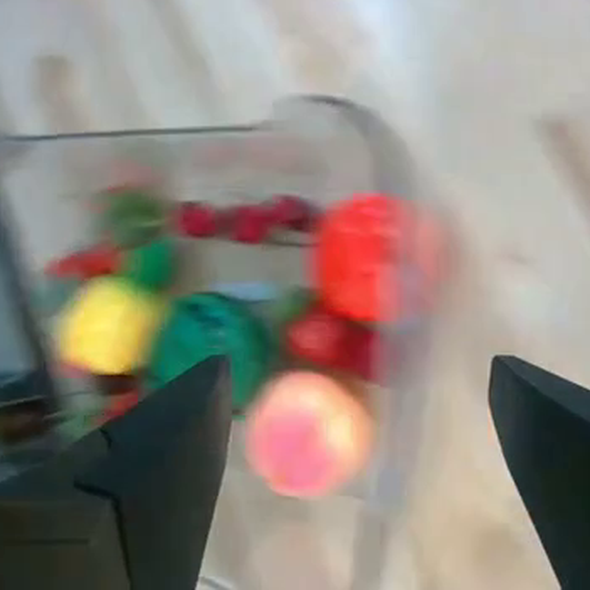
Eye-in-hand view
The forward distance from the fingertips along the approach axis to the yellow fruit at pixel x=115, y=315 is 15.8 cm.
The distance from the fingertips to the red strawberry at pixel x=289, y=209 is 17.9 cm.
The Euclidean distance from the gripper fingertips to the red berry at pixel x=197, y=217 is 21.4 cm.
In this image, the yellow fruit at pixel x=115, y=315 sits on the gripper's left.
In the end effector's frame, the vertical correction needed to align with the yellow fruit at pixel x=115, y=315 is 5.6 cm down.
